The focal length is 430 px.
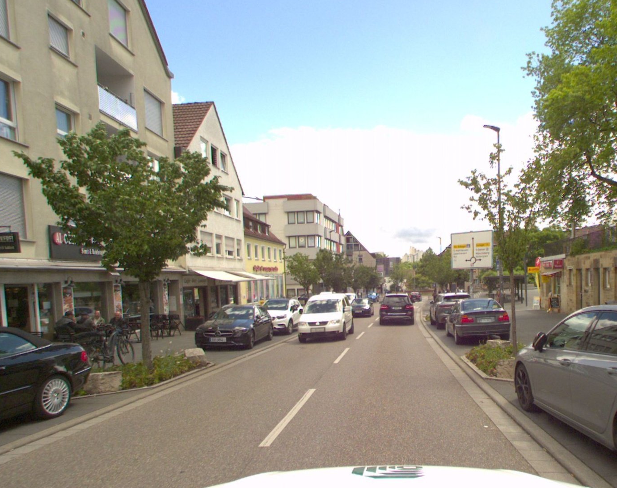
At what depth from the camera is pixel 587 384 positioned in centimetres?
349

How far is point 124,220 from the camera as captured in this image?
11.0 metres

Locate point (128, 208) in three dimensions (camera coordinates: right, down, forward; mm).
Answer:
(-3965, -716, 10843)

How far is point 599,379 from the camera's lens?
3.30 meters

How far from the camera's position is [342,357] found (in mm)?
11190

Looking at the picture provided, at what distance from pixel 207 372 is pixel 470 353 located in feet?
20.7

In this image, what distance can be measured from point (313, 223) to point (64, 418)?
60778 mm

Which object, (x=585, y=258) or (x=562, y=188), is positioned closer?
(x=562, y=188)

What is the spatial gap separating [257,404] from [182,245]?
4271mm

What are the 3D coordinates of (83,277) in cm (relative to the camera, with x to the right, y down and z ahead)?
(-755, 124, 1644)

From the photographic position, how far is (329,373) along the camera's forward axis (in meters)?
8.97

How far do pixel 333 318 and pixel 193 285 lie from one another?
37.4 feet

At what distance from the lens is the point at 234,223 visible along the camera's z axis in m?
30.4

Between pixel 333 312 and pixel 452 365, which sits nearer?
pixel 452 365

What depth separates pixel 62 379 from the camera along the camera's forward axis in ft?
23.1

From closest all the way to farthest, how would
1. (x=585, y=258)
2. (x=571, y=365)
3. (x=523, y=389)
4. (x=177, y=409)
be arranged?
(x=571, y=365)
(x=523, y=389)
(x=177, y=409)
(x=585, y=258)

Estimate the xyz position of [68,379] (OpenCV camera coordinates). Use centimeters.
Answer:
(-360, 207, 713)

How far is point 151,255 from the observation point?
33.2 feet

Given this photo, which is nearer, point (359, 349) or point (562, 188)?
point (562, 188)

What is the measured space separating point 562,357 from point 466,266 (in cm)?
1983

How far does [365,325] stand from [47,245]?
14.0 meters

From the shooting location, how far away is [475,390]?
6.70m

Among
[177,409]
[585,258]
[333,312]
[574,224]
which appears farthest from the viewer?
[574,224]
